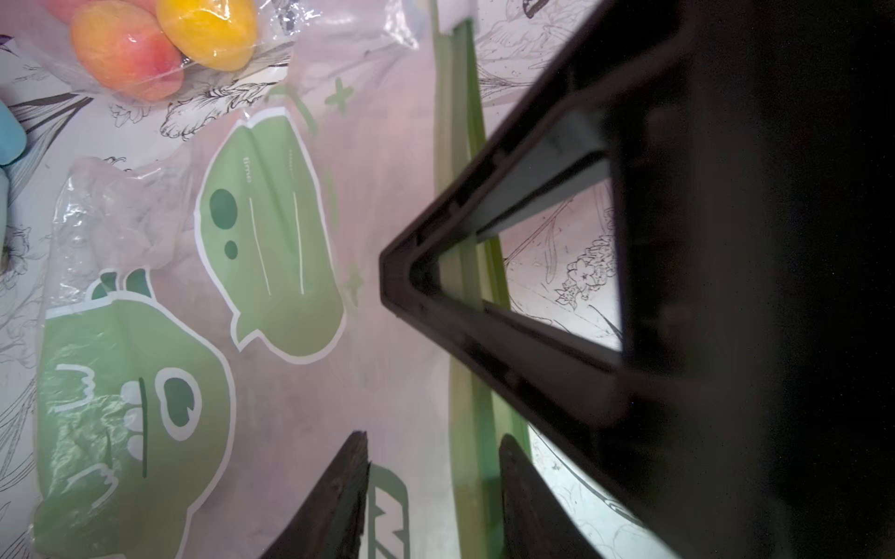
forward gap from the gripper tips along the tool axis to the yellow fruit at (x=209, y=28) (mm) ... 239
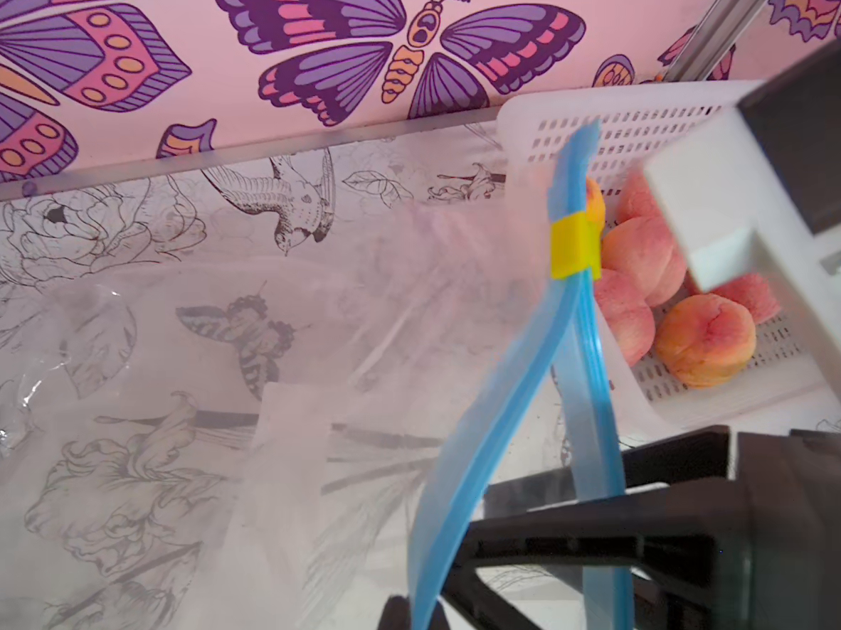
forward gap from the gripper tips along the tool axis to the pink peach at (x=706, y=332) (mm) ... 269
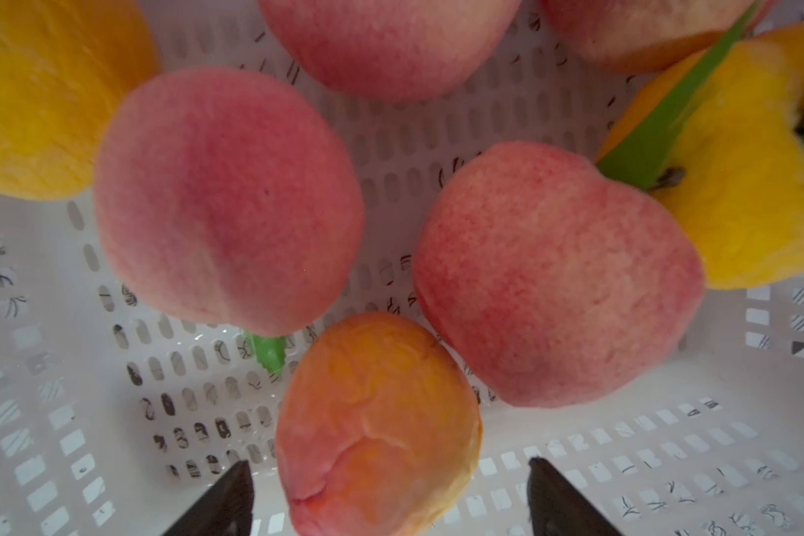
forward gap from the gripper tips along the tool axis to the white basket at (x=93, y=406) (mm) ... 36
